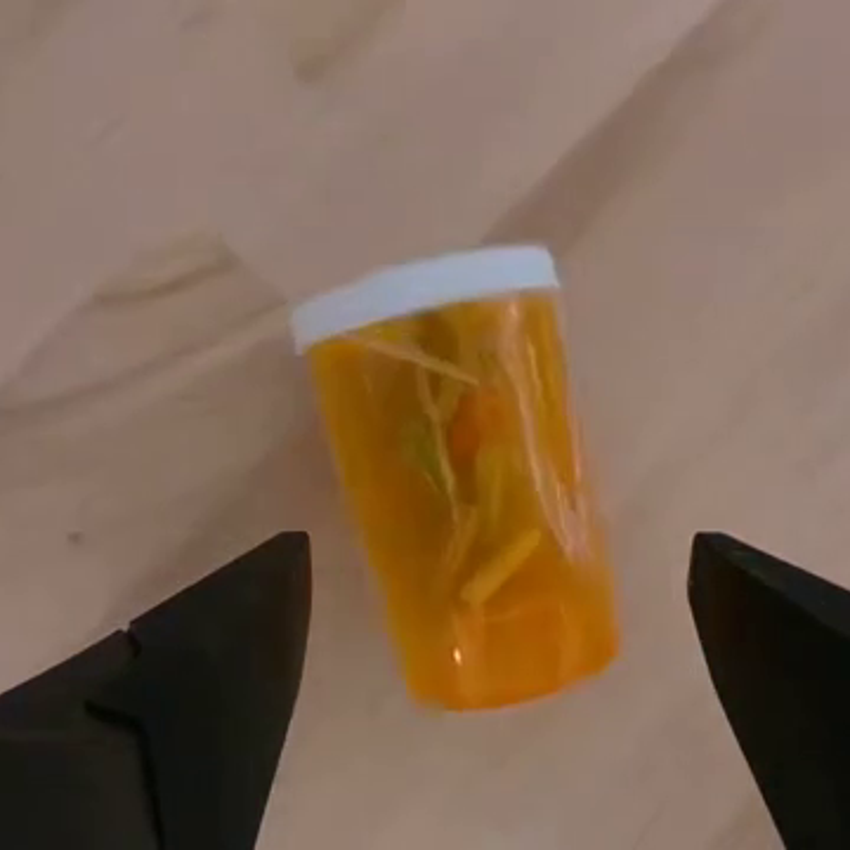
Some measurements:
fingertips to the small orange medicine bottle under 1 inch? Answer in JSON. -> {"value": true}
